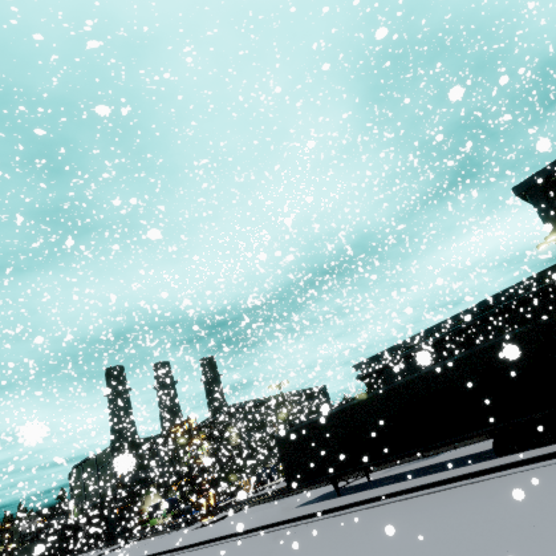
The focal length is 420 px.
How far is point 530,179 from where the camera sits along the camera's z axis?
1196 inches

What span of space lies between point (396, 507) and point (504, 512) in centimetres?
572

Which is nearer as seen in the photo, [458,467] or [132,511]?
[458,467]

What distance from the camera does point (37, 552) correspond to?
337 inches

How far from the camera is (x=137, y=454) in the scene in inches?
3289

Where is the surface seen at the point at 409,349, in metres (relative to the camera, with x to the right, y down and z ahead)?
(15.91, 8.59, 48.73)

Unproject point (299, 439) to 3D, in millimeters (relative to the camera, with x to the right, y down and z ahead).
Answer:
(1277, 8290, 21771)

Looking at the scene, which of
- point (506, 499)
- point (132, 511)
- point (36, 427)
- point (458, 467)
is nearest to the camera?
point (36, 427)

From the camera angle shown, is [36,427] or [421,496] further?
[421,496]

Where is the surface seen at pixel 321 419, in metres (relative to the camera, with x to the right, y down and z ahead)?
(0.93, 2.79, 8.28)

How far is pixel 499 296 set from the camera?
41.1 metres

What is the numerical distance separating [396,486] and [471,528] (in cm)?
832

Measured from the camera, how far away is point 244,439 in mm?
78797

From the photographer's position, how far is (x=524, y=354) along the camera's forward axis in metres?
13.1

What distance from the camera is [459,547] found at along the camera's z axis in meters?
7.67

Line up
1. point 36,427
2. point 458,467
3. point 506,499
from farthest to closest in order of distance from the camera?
point 458,467 > point 506,499 > point 36,427

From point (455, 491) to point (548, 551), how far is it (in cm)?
716

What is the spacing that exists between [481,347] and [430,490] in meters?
5.16

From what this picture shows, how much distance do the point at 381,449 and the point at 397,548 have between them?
8745mm

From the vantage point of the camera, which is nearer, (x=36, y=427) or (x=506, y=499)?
(x=36, y=427)

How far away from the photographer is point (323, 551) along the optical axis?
11647mm

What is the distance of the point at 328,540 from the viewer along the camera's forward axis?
1269 centimetres

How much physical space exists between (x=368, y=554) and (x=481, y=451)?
9.52 meters
